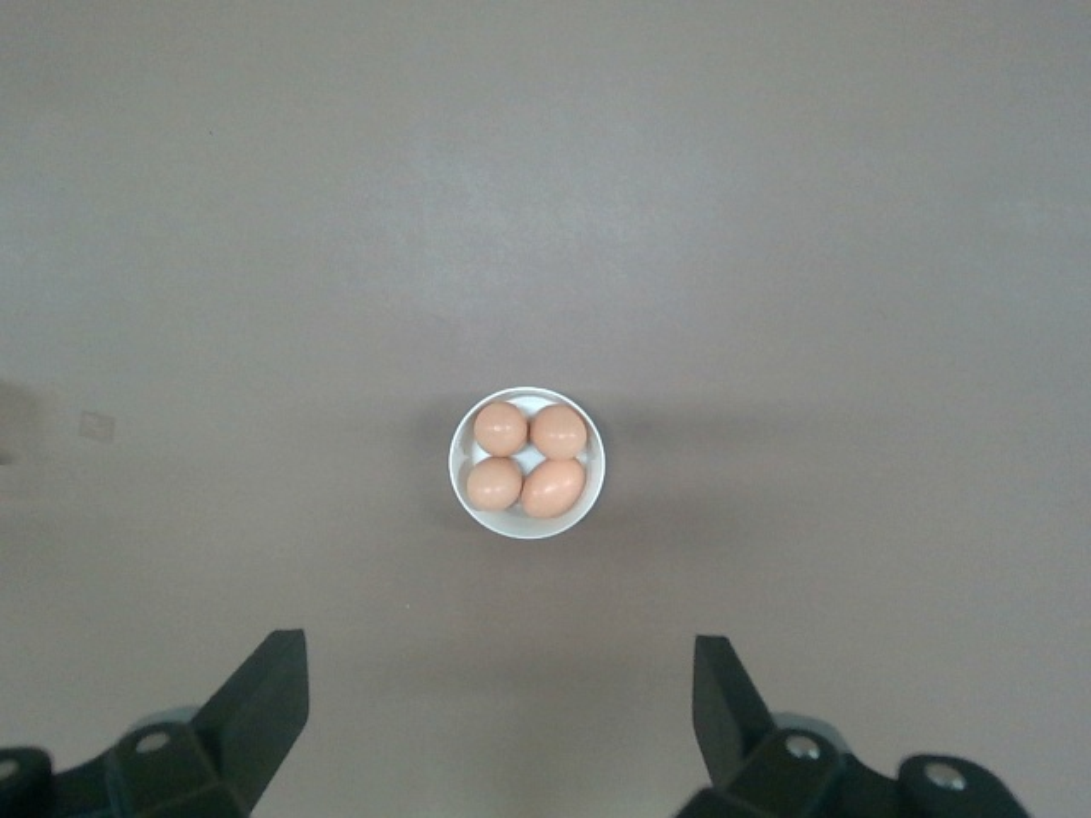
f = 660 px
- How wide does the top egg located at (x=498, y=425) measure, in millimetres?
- 38 millimetres
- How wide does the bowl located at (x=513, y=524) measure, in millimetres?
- 120 millimetres
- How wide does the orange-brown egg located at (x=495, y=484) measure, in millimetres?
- 41 millimetres
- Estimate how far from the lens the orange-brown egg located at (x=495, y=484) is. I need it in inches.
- 19.6 inches
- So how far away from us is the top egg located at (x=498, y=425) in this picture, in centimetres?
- 49.3 centimetres
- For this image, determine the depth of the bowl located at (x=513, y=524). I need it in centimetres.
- 51.6 centimetres
